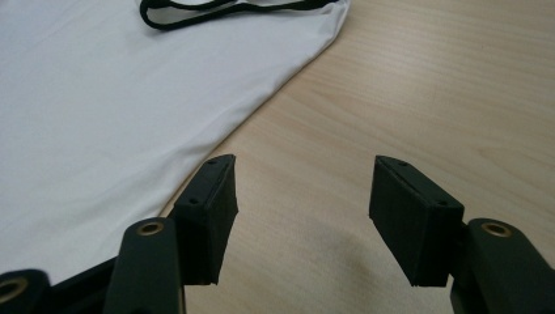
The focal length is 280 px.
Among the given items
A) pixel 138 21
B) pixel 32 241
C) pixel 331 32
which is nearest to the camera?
pixel 32 241

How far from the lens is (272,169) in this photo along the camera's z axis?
15.4 cm

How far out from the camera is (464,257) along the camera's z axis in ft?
0.218

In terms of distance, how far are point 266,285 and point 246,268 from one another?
0.037 feet

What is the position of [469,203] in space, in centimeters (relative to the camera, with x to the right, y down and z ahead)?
(9.3, 2.2, 13.6)

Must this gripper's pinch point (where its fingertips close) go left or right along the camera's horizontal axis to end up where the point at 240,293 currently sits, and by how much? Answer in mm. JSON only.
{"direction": "left", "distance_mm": 24}

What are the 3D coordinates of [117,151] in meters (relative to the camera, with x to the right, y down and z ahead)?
(-0.095, -0.004, 0.170)

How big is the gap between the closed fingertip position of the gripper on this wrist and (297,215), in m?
0.033

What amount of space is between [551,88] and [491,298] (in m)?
0.187

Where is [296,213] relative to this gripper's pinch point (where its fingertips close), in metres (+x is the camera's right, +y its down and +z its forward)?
(0.001, 0.019, 0.027)

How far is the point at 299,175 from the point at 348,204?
0.029 m

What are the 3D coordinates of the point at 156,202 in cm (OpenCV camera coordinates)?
(-6.2, 2.3, 14.8)

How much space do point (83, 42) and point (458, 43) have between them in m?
0.296

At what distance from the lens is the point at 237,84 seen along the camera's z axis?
0.194 m

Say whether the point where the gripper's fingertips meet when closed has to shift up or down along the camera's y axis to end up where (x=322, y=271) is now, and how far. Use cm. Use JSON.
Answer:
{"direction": "down", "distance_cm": 4.1}

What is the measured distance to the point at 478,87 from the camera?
177mm

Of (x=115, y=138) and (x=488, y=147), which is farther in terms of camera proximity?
(x=115, y=138)

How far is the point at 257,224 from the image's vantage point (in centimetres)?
13.7

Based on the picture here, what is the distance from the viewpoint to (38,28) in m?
0.256

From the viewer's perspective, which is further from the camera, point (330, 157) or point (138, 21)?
point (138, 21)

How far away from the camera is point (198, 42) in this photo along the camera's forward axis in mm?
225

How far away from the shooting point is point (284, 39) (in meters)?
0.217

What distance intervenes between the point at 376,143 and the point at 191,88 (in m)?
0.127

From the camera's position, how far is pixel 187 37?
0.754ft

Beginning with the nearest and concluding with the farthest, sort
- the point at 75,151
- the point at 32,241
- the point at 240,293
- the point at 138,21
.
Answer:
the point at 240,293 < the point at 32,241 < the point at 75,151 < the point at 138,21

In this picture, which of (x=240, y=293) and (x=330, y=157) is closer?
(x=240, y=293)

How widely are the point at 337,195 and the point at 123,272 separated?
0.355ft
